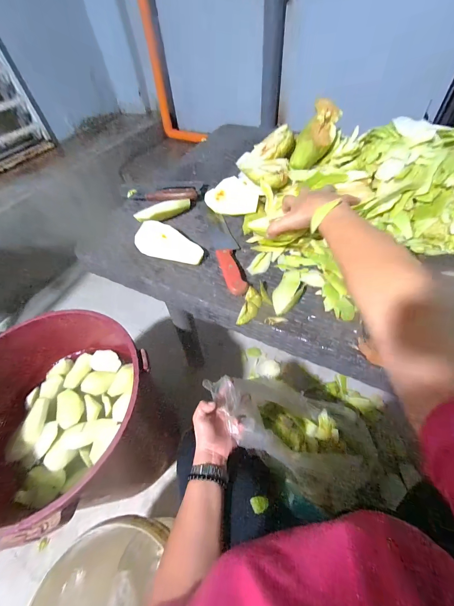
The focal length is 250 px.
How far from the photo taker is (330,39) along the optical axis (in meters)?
1.091

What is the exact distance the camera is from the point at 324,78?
1.191 m

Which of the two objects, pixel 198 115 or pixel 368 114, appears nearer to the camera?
pixel 368 114

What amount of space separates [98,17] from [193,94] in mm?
605

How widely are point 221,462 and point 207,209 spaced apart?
20.03 inches

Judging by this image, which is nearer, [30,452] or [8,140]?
[30,452]

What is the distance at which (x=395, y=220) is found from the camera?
45.0 centimetres

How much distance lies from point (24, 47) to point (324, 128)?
1715 millimetres

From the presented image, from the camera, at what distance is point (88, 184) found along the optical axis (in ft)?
4.892

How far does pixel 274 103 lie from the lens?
1.353 meters

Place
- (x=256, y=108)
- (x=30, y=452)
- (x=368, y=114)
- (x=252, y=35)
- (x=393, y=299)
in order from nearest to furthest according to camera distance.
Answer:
(x=393, y=299), (x=30, y=452), (x=368, y=114), (x=252, y=35), (x=256, y=108)

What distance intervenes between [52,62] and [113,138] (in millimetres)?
437

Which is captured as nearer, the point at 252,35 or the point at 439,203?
the point at 439,203

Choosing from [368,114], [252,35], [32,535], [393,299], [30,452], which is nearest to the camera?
[393,299]

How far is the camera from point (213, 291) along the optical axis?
1.409ft

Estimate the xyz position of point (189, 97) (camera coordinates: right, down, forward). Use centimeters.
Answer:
(-23.5, -129.0, 154.6)

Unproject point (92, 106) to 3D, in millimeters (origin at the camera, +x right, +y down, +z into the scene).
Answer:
(-870, -1270, 1597)

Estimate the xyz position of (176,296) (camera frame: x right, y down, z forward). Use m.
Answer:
(-0.090, -0.012, 0.446)

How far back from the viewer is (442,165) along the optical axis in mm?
440

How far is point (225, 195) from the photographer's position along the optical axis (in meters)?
0.550

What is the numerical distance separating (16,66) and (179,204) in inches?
62.00

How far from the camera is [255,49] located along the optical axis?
54.56 inches

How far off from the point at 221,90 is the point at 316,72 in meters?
0.620
